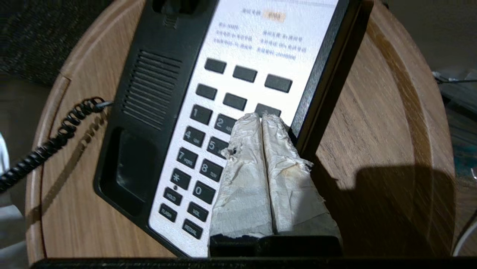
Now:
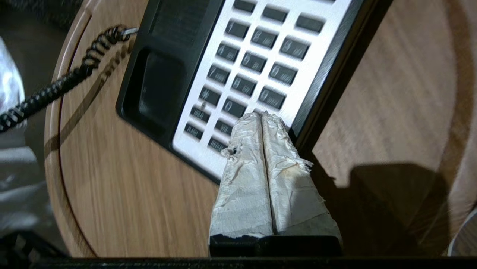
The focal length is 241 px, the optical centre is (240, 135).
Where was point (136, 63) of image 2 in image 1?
[110, 138]
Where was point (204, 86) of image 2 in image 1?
[175, 168]
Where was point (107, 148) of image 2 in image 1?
[89, 218]
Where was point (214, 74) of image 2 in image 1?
[184, 157]
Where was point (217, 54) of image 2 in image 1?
[185, 137]
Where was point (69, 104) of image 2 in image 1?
[51, 171]
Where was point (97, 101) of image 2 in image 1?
[78, 168]
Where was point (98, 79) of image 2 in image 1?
[78, 144]
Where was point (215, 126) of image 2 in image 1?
[188, 208]
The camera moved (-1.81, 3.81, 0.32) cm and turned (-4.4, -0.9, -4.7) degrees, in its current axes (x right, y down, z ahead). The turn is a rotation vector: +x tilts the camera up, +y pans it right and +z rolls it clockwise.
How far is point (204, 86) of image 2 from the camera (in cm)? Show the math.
In image 1: (175, 168)
Lens distortion: small
With the camera's turn undone = (175, 168) rotated by (4.4, 0.9, 4.7) degrees = (178, 144)
Shift in y = 144 − 86 = 58 px
Pixels from centre = 144 − 135 = 9 px
Depth = (focal length × move down − pixels from centre × move ahead) / shift = (241 × 3.81 − 9 × 0.32) / 58 = (918.21 − 2.88) / 58 = 915.33 / 58 = 15.8 cm
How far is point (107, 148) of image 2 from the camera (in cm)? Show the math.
In image 1: (89, 218)
Lens distortion: small
With the camera's turn undone = (89, 218) rotated by (4.4, 0.9, 4.7) degrees = (92, 185)
Shift in y = 185 − 148 = 37 px
Pixels from centre = 185 − 135 = 50 px
Depth = (focal length × move down − pixels from centre × move ahead) / shift = (241 × 3.81 − 50 × 0.32) / 37 = (918.21 − 16) / 37 = 902.21 / 37 = 24.4 cm
